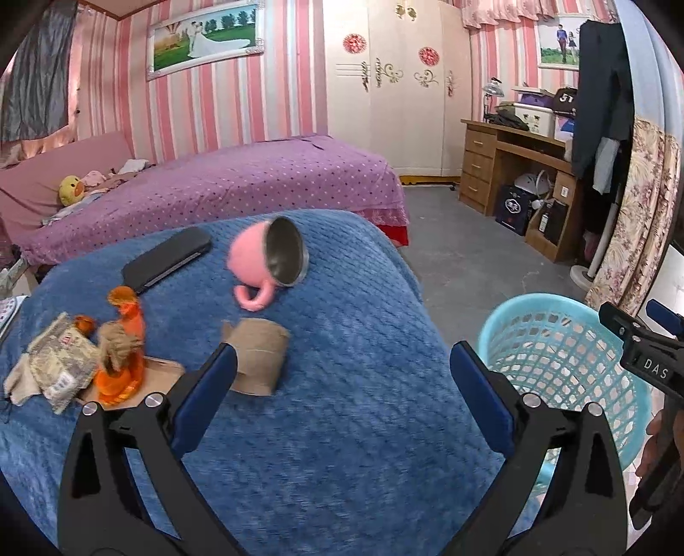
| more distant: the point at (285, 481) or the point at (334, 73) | point at (334, 73) |
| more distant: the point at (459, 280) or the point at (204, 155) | point at (204, 155) |
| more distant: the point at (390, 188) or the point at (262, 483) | point at (390, 188) |
